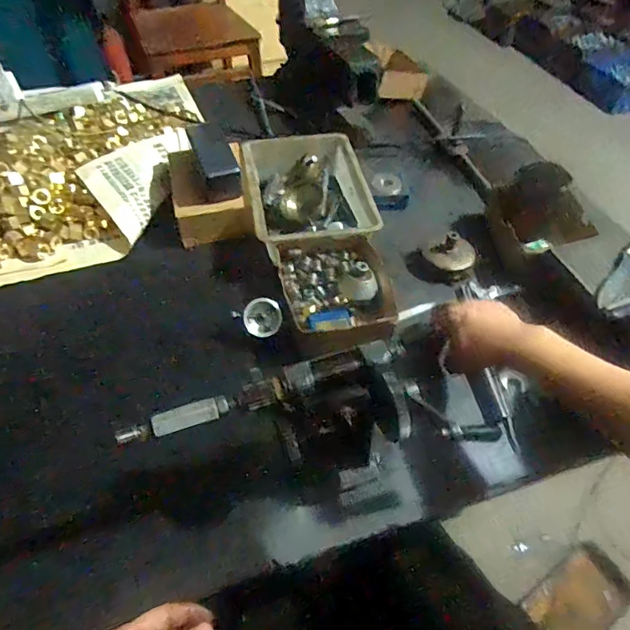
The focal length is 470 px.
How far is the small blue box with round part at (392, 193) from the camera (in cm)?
78.5
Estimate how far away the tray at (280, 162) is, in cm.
72.3
